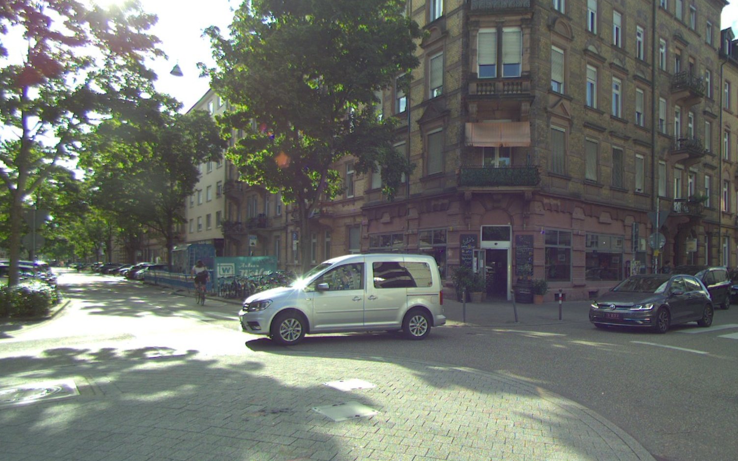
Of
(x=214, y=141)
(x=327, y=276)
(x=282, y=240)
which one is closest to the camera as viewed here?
(x=327, y=276)

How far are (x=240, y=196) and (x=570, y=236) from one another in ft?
101

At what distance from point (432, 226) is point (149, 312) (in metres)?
13.4

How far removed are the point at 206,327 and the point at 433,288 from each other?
5285 millimetres

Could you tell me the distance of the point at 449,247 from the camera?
20589 mm

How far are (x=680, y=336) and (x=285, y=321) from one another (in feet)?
27.3

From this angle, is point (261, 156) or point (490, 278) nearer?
point (261, 156)

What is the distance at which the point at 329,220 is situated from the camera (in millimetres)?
29705

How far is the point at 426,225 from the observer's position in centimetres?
2183

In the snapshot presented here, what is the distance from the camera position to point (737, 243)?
33.3 metres

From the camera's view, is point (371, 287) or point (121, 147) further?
point (121, 147)

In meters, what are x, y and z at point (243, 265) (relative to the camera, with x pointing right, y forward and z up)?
(-6.65, 26.29, -1.84)

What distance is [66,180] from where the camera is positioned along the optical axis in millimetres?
33192

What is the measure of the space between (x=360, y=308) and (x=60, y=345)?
17.5 feet

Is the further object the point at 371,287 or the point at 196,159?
the point at 196,159

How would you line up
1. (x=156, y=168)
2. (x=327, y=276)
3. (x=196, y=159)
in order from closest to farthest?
(x=327, y=276)
(x=156, y=168)
(x=196, y=159)

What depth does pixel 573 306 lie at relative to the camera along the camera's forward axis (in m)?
17.1

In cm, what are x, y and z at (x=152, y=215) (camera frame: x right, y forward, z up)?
(-1822, 4247, 114)

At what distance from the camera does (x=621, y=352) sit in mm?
7957

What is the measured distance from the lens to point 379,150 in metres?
17.1

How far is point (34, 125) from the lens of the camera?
51.4ft

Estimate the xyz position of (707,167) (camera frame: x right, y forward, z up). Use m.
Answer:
(22.25, 30.29, 4.00)

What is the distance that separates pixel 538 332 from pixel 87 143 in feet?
54.9
